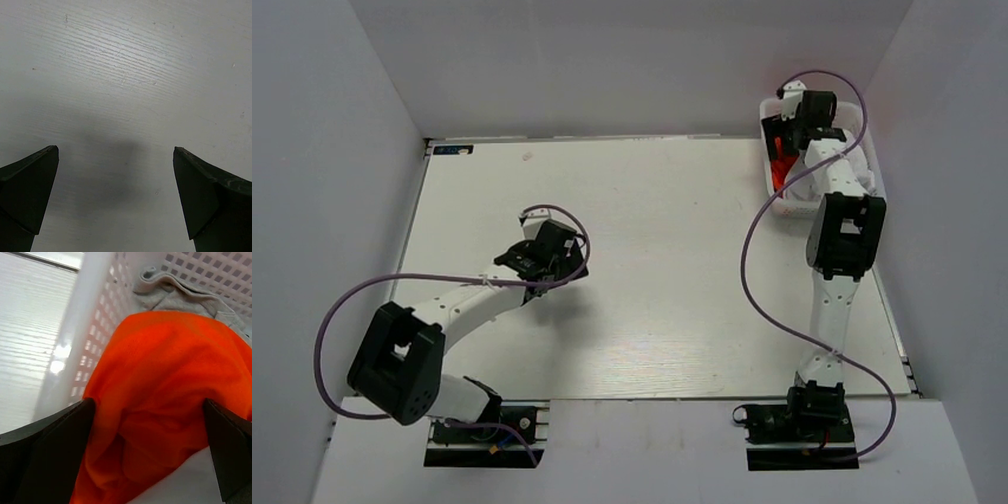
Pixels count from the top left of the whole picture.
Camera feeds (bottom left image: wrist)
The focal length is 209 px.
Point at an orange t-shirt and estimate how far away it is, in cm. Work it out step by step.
Pixel: (178, 355)
Edges: (113, 334), (186, 459)
Size in pixels = √((186 − 113)² + (459 − 334)²) = 145 px
Physical size ≈ 10.2 cm
Depth = focal length × physical size ÷ size in pixels = 209 × 10.2 ÷ 145 = 14.7 cm
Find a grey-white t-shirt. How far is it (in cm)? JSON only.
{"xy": [173, 293], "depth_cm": 21.1}
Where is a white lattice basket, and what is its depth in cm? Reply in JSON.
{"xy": [242, 280], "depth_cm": 19.6}
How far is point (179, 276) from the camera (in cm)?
20.5
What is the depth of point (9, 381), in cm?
20.2
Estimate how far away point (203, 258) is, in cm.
18.1
